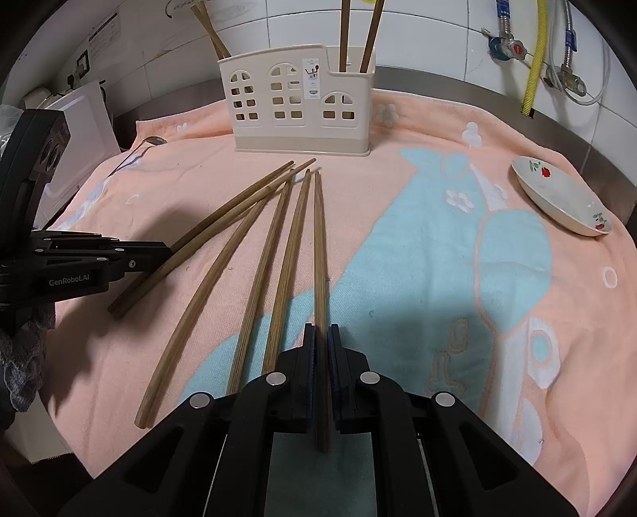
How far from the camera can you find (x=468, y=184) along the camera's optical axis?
23.7 centimetres

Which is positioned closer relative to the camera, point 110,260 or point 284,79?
point 110,260

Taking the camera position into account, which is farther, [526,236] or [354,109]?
[354,109]

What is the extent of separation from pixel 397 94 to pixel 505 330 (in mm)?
355

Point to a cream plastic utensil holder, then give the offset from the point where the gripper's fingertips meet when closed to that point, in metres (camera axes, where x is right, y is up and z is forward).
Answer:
[302,107], offset (-0.019, 0.228, 0.112)

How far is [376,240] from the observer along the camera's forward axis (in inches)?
6.96

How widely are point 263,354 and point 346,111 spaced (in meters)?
0.261

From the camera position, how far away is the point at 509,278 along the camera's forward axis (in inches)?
5.57

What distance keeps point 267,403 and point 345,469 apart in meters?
0.060

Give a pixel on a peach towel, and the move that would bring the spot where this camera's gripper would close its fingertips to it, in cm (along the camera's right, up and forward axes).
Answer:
(438, 247), offset (8.9, 5.4, 4.0)

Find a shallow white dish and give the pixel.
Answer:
(565, 198)

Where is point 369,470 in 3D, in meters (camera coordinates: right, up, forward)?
(0.023, -0.090, 0.082)

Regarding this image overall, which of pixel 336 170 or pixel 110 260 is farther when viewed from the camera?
pixel 336 170

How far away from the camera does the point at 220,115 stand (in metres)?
0.360

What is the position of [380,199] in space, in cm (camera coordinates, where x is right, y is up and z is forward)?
(5.7, 6.5, 21.3)

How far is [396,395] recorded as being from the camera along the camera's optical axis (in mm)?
66

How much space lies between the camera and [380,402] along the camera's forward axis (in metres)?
0.063

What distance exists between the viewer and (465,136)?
30.0 centimetres

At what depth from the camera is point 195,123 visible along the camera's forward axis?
1.266 feet

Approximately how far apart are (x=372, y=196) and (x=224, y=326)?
16.7 centimetres
